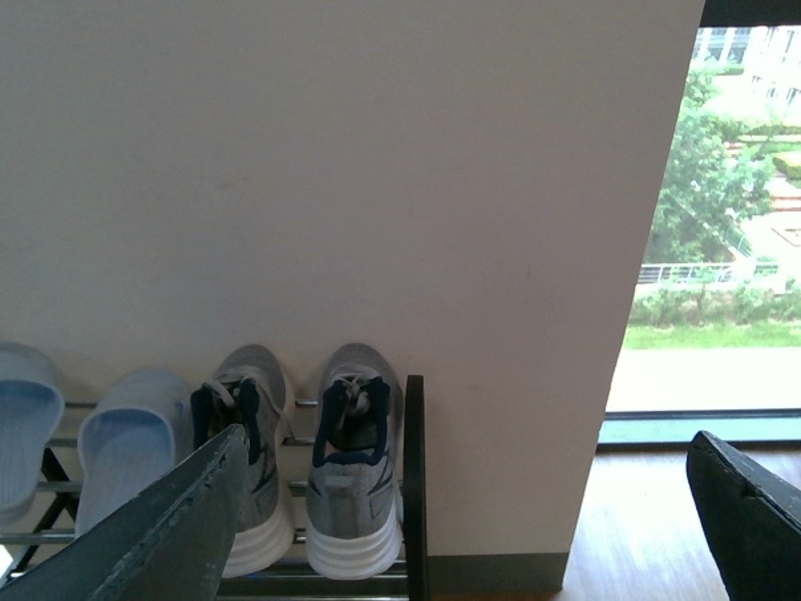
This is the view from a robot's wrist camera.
For the fingertips to meet the grey shoe at (352, 488), what sideways, vertical and forward/back shift is required? No need to be exact.

Left 72 millimetres / down 283 millimetres / forward 251 millimetres

